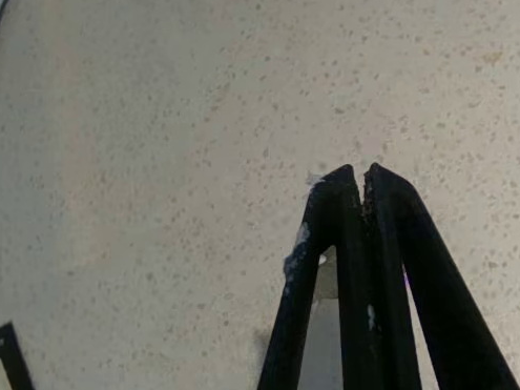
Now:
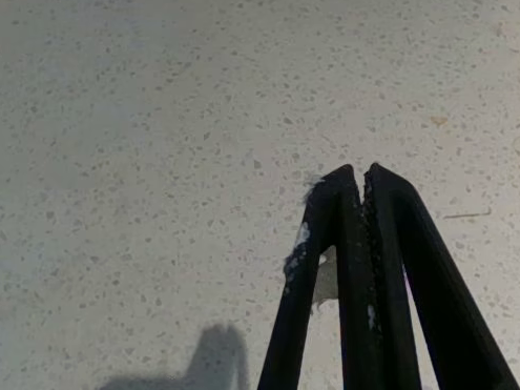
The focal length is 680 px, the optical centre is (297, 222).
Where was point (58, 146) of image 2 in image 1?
[135, 209]
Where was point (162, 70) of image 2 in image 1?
[204, 102]
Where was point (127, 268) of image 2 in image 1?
[233, 307]
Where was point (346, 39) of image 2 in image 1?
[371, 4]
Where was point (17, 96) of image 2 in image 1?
[85, 172]
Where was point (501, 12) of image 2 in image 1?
out of view
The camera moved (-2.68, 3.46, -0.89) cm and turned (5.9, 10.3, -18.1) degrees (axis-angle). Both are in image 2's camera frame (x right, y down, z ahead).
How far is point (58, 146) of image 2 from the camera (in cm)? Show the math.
Same point in image 1: (135, 209)
Lens distortion: small
With the camera's turn undone = (135, 209) rotated by (-5.9, -10.3, 18.1) degrees = (2, 207)
Parallax in y = 207 − 146 = 61 px
Pixels from centre = 207 − 222 = -15 px
Depth = (focal length × move down − pixels from centre × move ahead) ÷ parallax = (680 × 3.46 − (-15) × (-0.89)) ÷ 61 = (2352.8 − 13.35) ÷ 61 = 2339.45 ÷ 61 = 38.4 cm
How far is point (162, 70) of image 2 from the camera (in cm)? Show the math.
Same point in image 1: (204, 102)
Lens distortion: small
With the camera's turn undone = (204, 102) rotated by (-5.9, -10.3, 18.1) degrees = (112, 126)
Parallax in y = 126 − 70 = 56 px
Pixels from centre = 126 − 222 = -96 px
Depth = (focal length × move down − pixels from centre × move ahead) ÷ parallax = (680 × 3.46 − (-96) × (-0.89)) ÷ 56 = (2352.8 − 85.44) ÷ 56 = 2267.36 ÷ 56 = 40.5 cm
